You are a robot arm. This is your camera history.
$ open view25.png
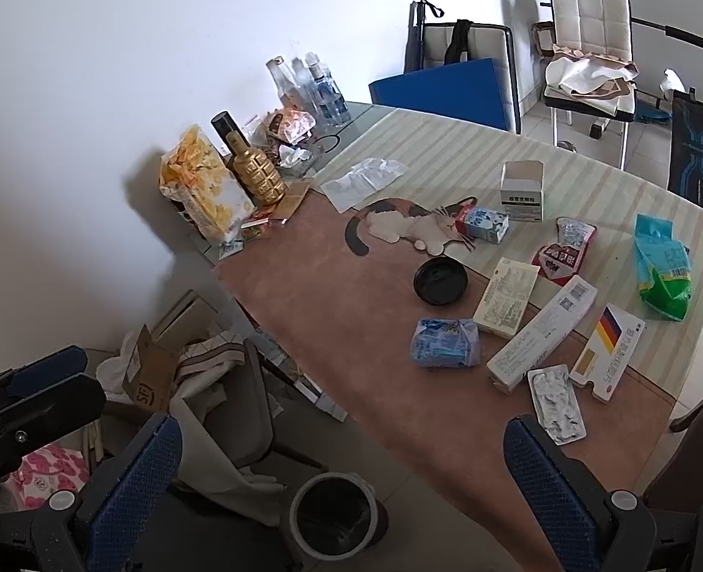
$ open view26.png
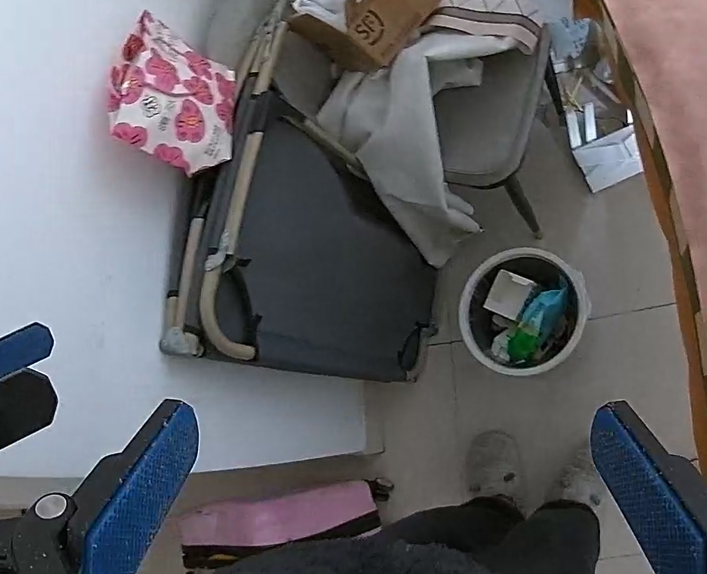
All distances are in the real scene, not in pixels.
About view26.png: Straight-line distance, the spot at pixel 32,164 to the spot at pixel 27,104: 3 in.
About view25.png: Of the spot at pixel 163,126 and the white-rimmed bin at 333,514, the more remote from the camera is the white-rimmed bin at 333,514.
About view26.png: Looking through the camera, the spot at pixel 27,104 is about 20 in away.
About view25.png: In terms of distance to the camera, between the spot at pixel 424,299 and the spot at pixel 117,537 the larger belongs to the spot at pixel 424,299.
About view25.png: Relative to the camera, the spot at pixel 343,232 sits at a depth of 32 in.
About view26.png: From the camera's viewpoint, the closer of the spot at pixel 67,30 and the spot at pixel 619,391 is the spot at pixel 67,30.
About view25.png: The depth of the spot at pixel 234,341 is 40 in.
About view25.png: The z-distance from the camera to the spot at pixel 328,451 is 50 in.
